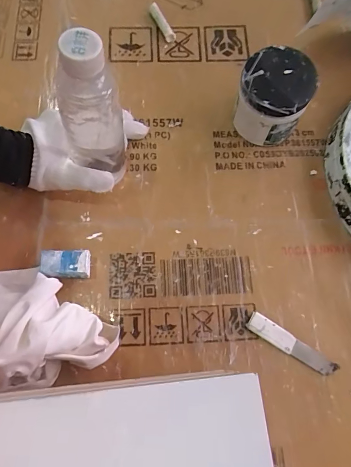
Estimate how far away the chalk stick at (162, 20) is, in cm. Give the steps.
Endpoints: (151, 4), (173, 42)
Physical span ~ 6.3 cm
Span in the image = sqrt((173 - 151)**2 + (42 - 4)**2) = 44 px
Focal length ~ 350 px
Distance = focal length * physical span / span in the image = 350 * 6.3 / 44 = 50.1 cm
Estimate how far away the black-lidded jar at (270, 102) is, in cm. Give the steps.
Endpoints: (275, 45), (275, 145)
Physical span ~ 11.7 cm
Span in the image = 145 - 45 = 100 px
Distance = focal length * physical span / span in the image = 350 * 11.7 / 100 = 40.9 cm
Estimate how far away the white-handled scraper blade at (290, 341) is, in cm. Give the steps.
Endpoints: (249, 318), (333, 372)
Physical span ~ 10.4 cm
Span in the image = sqrt((333 - 249)**2 + (372 - 318)**2) = 100 px
Distance = focal length * physical span / span in the image = 350 * 10.4 / 100 = 36.4 cm
